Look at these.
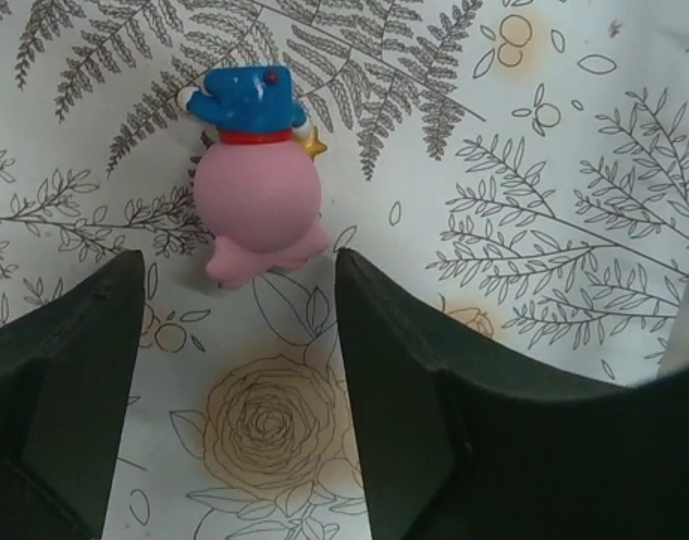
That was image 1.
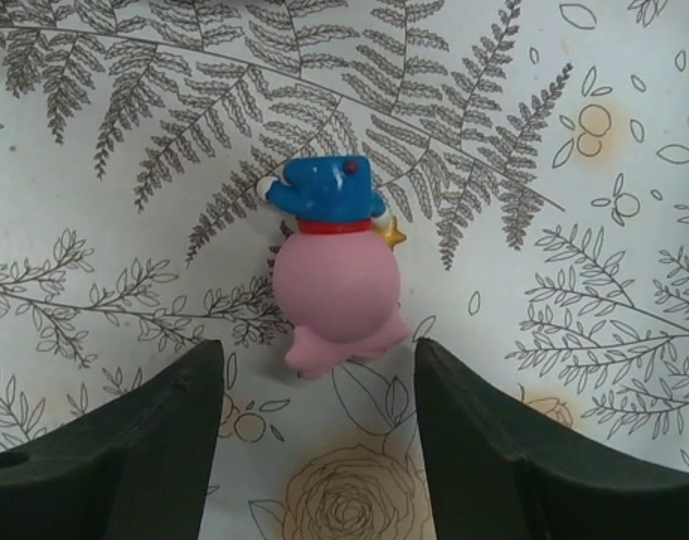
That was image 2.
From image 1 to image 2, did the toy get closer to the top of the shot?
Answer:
no
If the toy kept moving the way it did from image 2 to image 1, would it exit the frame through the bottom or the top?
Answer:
the top
